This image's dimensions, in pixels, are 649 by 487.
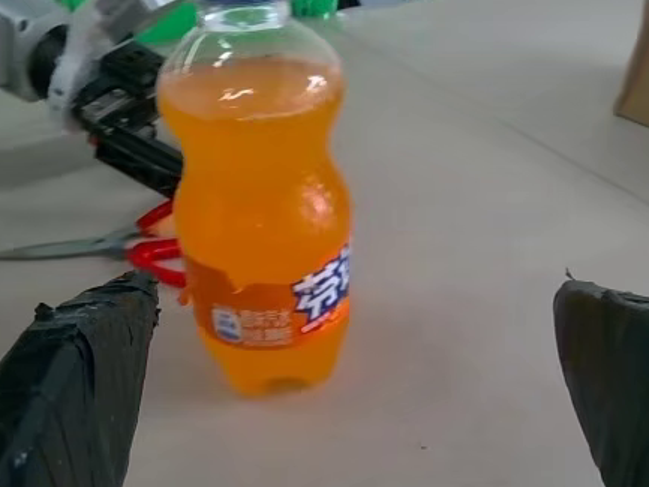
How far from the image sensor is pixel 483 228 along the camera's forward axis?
312 mm

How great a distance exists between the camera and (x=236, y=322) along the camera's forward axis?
0.194 m

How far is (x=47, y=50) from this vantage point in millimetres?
314

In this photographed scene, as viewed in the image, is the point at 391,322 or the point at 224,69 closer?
the point at 224,69

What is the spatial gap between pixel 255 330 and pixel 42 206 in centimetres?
20.9

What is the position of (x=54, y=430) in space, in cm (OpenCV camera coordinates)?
(-2.9, 2.0, 6.1)

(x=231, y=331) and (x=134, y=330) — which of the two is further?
(x=231, y=331)

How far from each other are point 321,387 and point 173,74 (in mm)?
127

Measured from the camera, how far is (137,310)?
91 mm

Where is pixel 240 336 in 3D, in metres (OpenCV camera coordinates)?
(-0.028, 0.031, 0.197)

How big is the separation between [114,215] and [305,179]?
0.191 m

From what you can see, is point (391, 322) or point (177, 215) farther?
point (391, 322)

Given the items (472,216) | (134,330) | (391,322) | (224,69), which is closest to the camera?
(134,330)

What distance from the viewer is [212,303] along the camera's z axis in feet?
0.634

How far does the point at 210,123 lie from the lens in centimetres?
16.0

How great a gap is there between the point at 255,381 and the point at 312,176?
0.085 m

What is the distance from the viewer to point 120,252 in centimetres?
30.1

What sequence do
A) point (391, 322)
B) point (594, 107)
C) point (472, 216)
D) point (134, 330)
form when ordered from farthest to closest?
point (594, 107) → point (472, 216) → point (391, 322) → point (134, 330)

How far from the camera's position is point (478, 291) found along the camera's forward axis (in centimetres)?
26.9

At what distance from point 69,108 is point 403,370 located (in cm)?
21.3

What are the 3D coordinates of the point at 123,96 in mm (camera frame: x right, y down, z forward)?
(-104, -76, 301)

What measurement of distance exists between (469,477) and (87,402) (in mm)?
157

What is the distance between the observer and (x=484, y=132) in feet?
1.344
